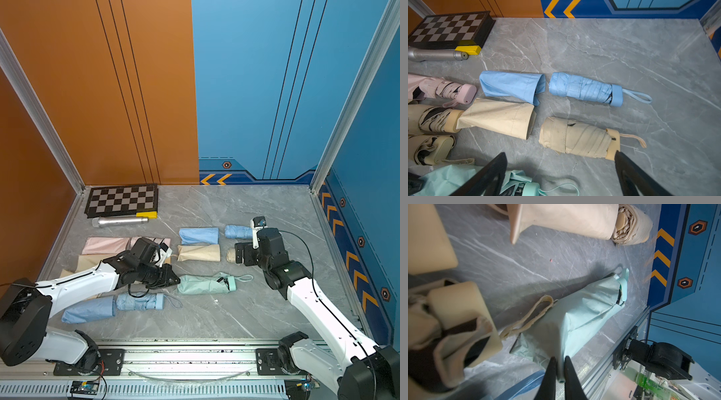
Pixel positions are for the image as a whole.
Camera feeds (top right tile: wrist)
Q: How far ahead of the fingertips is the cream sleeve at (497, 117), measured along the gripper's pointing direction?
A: 14.1 cm
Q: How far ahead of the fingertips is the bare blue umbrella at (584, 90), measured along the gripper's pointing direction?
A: 17.4 cm
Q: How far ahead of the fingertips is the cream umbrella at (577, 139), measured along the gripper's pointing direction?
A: 9.0 cm
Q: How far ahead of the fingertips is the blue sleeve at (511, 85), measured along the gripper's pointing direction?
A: 20.1 cm
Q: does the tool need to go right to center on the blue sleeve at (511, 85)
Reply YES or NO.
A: NO
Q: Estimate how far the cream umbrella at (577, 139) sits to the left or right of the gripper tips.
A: 2.9 cm to the right
